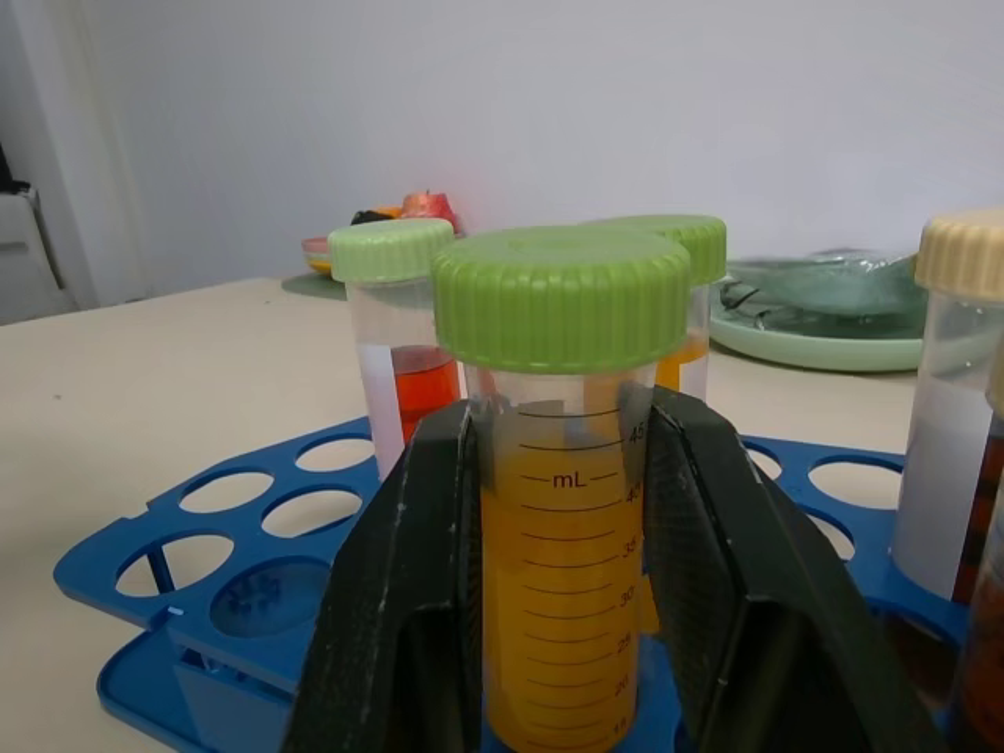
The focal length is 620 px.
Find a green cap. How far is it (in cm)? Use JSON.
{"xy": [581, 298], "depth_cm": 7.1}
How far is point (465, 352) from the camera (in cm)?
7.8
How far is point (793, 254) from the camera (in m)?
0.556
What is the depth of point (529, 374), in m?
0.075
